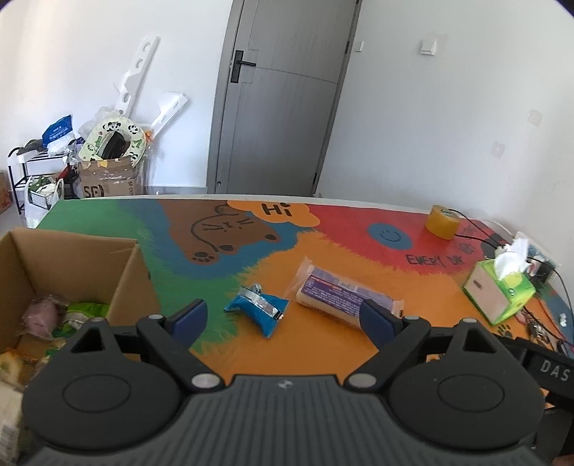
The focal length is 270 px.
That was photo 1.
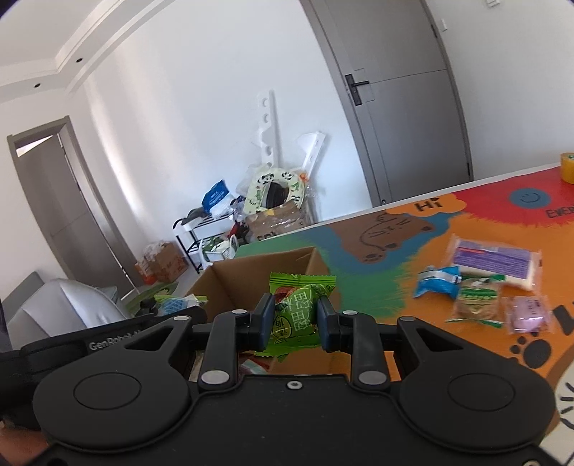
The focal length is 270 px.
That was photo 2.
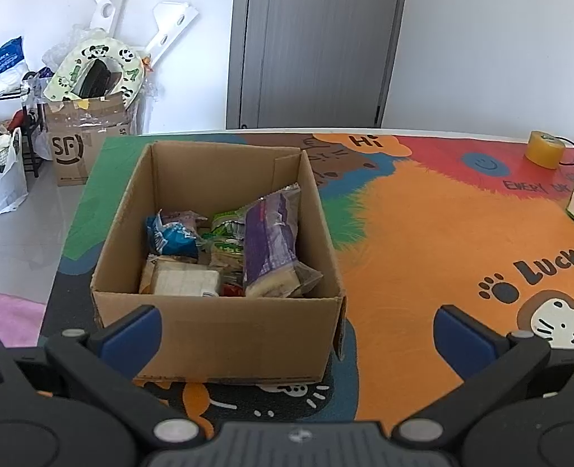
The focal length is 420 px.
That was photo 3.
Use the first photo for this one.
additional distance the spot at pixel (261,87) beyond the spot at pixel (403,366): 1.496 meters
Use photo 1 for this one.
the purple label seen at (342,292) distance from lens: 0.282 meters
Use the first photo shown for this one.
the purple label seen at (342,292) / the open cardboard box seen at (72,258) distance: 0.268 meters
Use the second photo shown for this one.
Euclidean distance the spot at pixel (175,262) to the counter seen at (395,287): 2.429 meters
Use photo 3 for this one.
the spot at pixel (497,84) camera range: 1.304 meters
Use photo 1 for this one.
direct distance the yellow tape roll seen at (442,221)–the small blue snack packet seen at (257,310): 0.469 meters
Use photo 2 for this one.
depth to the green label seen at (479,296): 0.229 meters
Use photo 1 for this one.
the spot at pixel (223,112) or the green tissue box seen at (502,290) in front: the green tissue box seen at (502,290)
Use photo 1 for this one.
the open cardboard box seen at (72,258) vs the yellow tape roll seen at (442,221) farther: the yellow tape roll
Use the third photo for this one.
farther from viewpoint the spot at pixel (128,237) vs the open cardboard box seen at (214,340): the spot at pixel (128,237)
